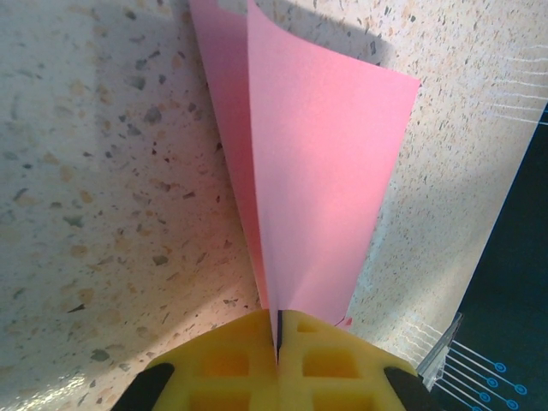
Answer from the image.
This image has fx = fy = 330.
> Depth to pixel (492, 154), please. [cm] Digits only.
32.3
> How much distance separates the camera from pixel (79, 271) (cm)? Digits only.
6.9
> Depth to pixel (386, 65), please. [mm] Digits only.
126
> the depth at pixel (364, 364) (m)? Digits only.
0.064
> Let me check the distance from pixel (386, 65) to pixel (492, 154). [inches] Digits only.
10.3
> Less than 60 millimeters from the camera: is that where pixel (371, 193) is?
no
